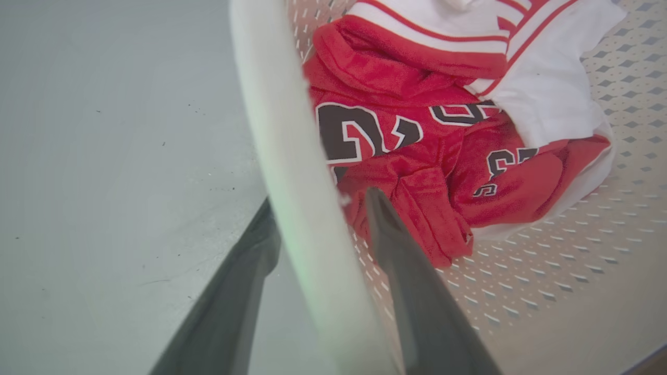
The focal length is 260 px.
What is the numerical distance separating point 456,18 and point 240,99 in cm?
16.6

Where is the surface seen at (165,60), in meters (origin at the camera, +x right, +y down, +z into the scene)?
(-0.130, -0.092, 0.194)

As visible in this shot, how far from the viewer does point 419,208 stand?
18.7cm

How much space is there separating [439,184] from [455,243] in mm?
43

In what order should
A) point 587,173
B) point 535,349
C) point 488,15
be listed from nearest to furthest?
1. point 535,349
2. point 488,15
3. point 587,173

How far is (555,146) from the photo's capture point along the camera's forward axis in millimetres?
187

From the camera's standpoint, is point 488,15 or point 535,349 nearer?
point 535,349

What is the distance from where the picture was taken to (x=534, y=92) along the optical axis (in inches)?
6.92

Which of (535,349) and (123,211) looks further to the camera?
(123,211)

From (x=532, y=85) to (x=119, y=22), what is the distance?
0.31 metres

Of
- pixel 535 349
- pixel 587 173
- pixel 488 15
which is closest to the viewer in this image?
pixel 535 349

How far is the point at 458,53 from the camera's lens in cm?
16.6

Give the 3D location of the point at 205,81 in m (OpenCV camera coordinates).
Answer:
(-0.101, -0.078, 0.201)

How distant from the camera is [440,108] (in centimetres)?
19.3

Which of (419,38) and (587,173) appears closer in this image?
(419,38)

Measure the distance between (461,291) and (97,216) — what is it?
28.8cm

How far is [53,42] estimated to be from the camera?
0.18 meters

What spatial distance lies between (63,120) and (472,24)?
310 mm

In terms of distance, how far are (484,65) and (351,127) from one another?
97 mm

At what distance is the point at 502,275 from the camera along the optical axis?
169mm

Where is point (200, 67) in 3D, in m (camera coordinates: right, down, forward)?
(-0.104, -0.088, 0.199)

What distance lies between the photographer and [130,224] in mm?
210

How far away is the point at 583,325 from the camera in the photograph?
0.12 metres
